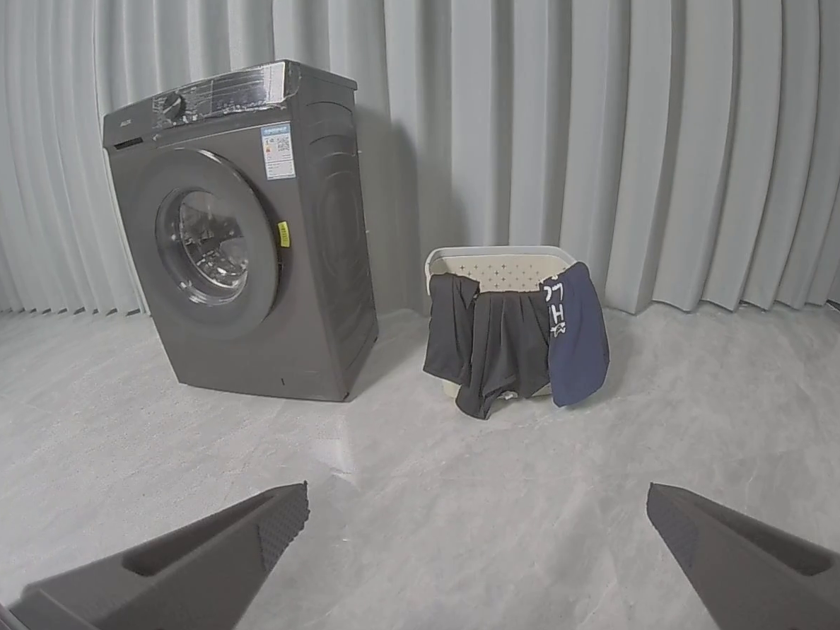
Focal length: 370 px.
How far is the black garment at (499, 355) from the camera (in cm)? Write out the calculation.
Physical span ≈ 18.2 cm
Edge pixels: (470, 355), (547, 355)
Apparent span = 547 − 470 = 77 px
Depth = focal length × physical span / apparent span = 370 × 18.2 / 77 = 87.5 cm
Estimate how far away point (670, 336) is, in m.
1.246
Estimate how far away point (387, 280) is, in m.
1.381
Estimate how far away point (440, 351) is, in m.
0.814
